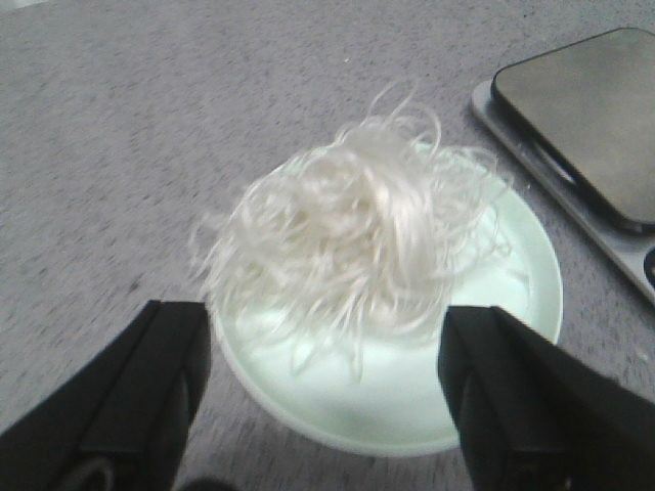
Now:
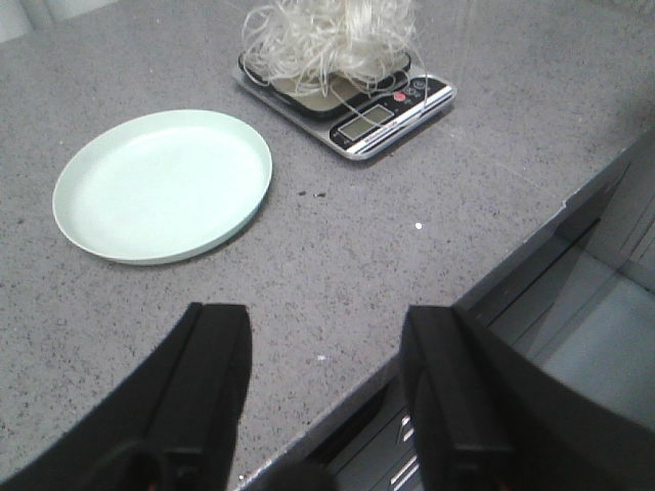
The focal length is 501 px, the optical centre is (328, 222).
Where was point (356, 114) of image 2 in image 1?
out of view
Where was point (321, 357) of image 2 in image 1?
out of view
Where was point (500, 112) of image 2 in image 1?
out of view
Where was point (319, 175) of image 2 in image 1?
[606, 331]
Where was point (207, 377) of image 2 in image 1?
on the gripper
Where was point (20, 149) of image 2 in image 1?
[157, 155]
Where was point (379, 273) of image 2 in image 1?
out of view
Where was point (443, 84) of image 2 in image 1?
out of view
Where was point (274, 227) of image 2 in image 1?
hidden
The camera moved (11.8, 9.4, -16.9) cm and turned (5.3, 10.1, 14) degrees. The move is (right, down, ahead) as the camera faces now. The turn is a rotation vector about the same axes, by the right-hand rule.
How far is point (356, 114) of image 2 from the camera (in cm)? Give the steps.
In image 1: out of view, so can't triangulate
Estimated depth ≈ 47.4 cm
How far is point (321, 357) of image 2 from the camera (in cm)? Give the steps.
In image 1: out of view, so can't triangulate
Estimated depth ≈ 33.6 cm
